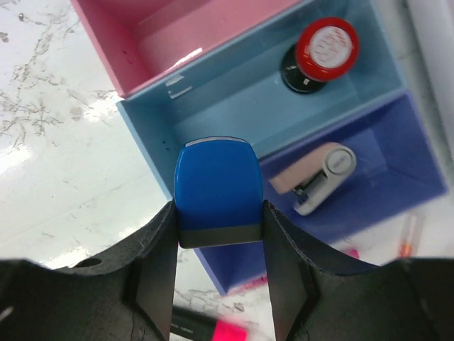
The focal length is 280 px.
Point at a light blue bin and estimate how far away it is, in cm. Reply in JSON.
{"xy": [229, 94], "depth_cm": 24.4}
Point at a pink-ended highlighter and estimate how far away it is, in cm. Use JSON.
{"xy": [194, 326], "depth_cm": 27.1}
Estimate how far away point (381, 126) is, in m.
0.218
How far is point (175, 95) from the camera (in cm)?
23.1
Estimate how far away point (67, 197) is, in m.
0.273
